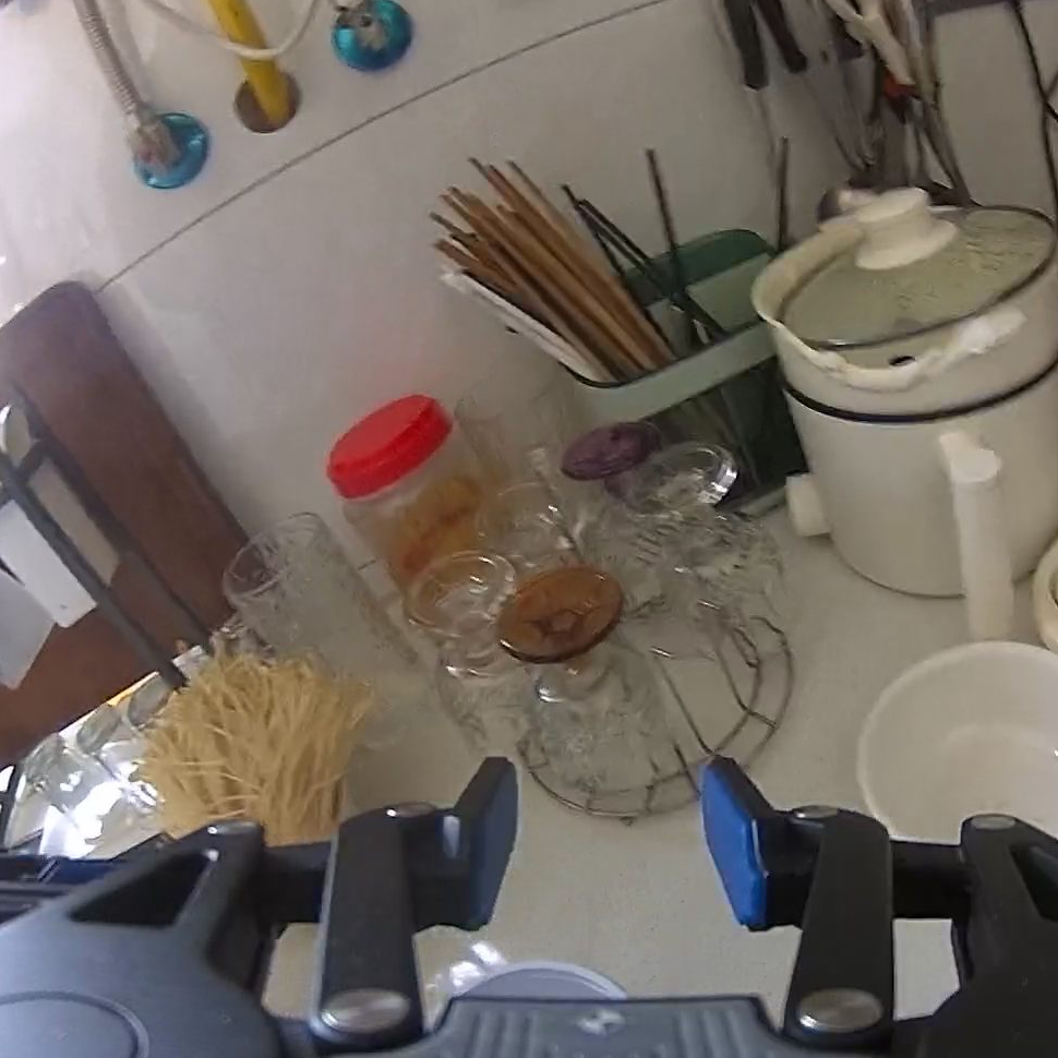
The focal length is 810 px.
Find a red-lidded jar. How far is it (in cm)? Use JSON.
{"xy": [401, 468], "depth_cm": 50.9}
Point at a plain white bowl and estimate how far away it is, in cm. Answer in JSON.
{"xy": [1007, 729], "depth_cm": 35.8}
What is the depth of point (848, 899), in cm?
7.4
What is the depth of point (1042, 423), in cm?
36.9
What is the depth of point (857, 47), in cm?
40.9
